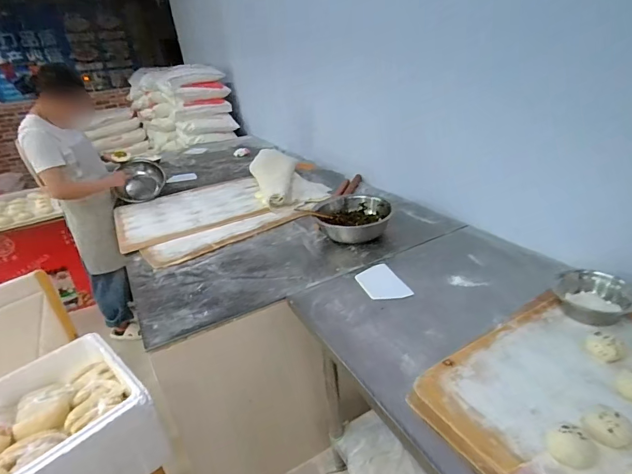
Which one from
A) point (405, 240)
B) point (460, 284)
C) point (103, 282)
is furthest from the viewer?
point (103, 282)

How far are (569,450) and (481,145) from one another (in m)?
1.105

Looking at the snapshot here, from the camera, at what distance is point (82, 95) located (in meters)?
2.030

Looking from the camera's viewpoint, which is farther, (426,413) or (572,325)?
(572,325)

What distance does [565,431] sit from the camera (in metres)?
0.634

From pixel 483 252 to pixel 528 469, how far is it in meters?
0.766

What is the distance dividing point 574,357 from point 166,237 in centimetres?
147.8

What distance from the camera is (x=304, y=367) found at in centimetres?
144.4

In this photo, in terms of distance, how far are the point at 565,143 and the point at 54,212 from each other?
2.643 meters

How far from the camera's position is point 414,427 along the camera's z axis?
30.44 inches

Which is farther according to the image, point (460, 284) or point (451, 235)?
point (451, 235)

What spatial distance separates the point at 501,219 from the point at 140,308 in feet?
4.494

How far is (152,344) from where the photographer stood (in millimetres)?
1043

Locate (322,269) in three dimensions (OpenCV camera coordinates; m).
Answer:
(0.024, 0.111, 1.312)

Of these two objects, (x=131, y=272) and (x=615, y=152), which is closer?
(x=615, y=152)

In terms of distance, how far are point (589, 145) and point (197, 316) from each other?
1.142 m

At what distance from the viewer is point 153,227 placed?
177.3 centimetres

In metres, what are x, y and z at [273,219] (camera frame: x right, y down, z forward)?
(-0.189, -0.076, 1.728)

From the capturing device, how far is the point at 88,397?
1.154 meters

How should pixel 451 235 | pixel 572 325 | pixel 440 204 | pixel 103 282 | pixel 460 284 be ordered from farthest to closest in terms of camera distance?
1. pixel 103 282
2. pixel 440 204
3. pixel 451 235
4. pixel 460 284
5. pixel 572 325

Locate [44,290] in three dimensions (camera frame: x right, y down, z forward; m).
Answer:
(-0.894, 0.176, 1.285)

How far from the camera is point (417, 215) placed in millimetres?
1628

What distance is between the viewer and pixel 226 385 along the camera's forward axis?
4.633ft
